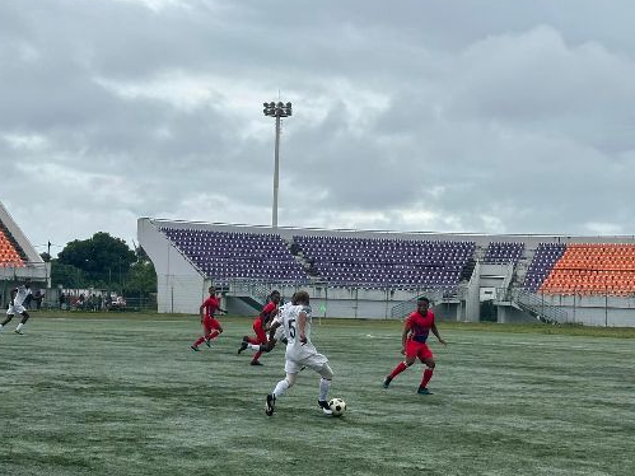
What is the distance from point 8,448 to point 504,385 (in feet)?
44.7

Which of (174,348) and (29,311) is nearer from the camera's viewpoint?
(174,348)

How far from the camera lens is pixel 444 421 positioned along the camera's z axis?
52.4 ft

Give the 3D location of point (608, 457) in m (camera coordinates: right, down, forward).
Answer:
(3.60, 2.72, 12.94)

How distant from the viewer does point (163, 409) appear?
646 inches

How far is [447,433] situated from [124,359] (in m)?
14.6

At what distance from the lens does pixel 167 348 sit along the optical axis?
3384cm

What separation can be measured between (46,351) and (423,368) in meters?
10.6

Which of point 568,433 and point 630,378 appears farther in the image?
point 630,378

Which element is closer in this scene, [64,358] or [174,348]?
[64,358]

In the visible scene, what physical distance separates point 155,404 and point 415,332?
5.81m

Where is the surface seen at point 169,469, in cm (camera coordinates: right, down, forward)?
(-157, 245, 1106)

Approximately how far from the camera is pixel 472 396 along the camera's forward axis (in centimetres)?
2027

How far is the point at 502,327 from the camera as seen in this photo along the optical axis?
69.6m

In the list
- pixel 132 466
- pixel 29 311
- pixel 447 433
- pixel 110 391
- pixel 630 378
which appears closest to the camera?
pixel 132 466

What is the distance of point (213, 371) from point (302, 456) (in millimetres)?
12770

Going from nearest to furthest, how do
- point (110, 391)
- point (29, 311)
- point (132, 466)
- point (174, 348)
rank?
point (132, 466) < point (110, 391) < point (174, 348) < point (29, 311)

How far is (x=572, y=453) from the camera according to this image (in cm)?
1314

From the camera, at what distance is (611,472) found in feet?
38.8

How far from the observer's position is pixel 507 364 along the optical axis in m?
30.6

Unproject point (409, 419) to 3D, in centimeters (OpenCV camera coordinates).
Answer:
(141, 280, 1614)

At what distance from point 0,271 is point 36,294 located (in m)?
2.97

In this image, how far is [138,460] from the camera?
11.6 m
